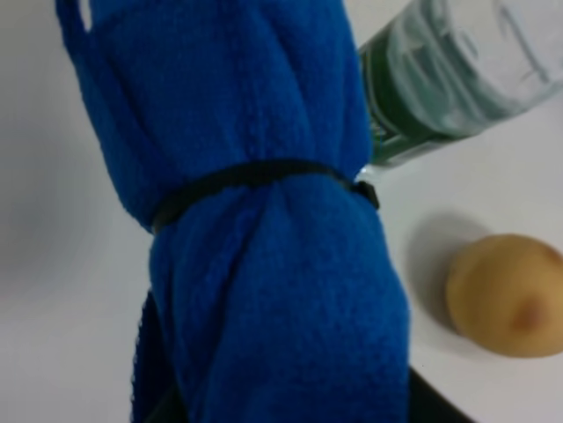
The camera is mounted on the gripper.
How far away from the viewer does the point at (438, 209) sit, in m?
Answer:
Depth: 0.304 m.
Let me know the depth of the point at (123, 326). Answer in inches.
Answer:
Looks like 8.7 in.
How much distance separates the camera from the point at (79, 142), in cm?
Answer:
Estimated at 22.9 cm.
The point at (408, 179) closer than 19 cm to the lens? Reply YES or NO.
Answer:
NO
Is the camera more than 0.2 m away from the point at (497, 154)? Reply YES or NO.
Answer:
YES
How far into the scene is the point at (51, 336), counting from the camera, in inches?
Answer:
That's 8.2 in.
